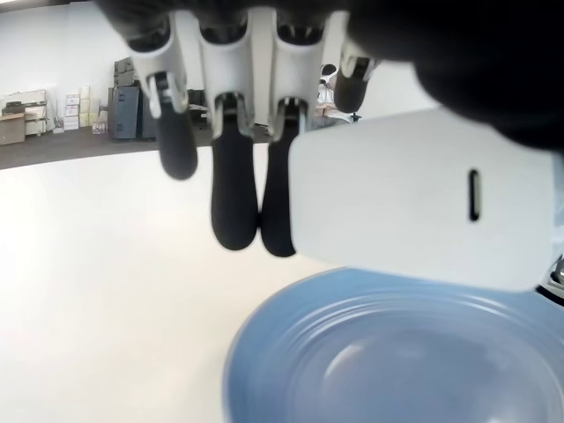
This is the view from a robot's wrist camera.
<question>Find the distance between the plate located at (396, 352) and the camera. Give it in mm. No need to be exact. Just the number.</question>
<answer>145</answer>
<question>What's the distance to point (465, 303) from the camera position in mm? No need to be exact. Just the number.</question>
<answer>166</answer>
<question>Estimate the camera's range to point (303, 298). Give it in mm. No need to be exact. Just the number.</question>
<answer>149</answer>
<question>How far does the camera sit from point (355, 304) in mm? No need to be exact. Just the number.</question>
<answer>162</answer>
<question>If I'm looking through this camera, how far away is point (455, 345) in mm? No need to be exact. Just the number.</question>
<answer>148</answer>
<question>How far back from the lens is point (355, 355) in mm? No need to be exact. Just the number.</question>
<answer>142</answer>
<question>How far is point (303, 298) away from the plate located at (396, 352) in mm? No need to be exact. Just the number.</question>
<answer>47</answer>
